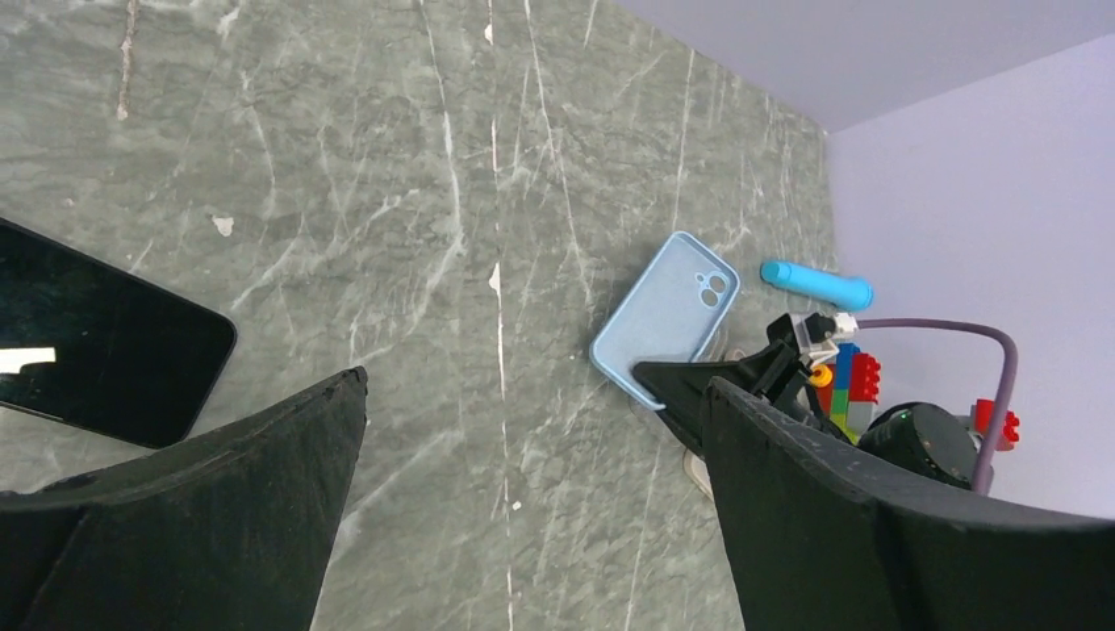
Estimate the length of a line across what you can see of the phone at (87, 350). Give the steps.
Physical size ≈ 7.2 cm
Opposite edges: (57, 420), (122, 270)
Apparent size = √((122 − 57)² + (420 − 270)²) = 163 px
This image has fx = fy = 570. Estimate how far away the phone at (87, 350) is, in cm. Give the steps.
Depth = focal length × physical size / apparent size = 570 × 7.2 / 163 = 25.2 cm
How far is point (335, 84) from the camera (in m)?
0.353
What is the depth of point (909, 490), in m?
0.076
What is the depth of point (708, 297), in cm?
52.9
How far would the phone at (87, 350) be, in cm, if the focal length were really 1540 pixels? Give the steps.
Depth = focal length × physical size / apparent size = 1540 × 7.2 / 163 = 68.0 cm
